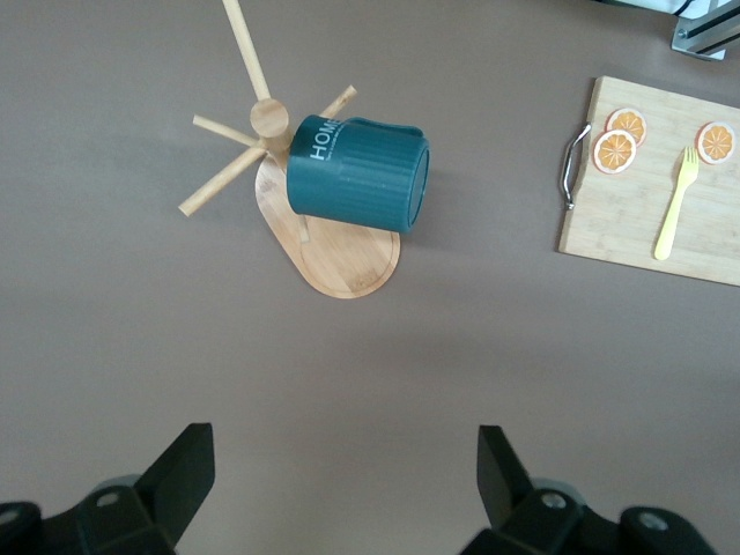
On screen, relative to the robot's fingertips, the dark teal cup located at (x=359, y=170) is higher.
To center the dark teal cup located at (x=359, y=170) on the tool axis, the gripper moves 0.1 centimetres to the left and 13.0 centimetres up.
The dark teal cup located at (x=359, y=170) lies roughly 22.1 centimetres from the fingertips.
